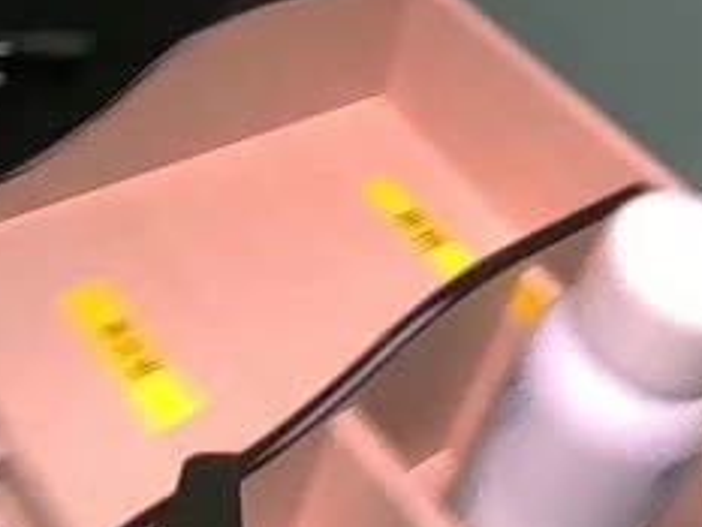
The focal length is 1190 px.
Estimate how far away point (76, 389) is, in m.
0.29
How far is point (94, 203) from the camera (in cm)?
34.3
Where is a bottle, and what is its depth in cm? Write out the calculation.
Position in the image: (610, 405)
Edge pixels: (530, 342), (695, 453)
Apparent size = √((695 − 530)² + (453 − 342)²) = 199 px
Actual size ≈ 4.0 cm
Depth = focal length × actual size ÷ apparent size = 1190 × 4.0 ÷ 199 = 23.9 cm
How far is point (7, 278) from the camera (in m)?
0.32
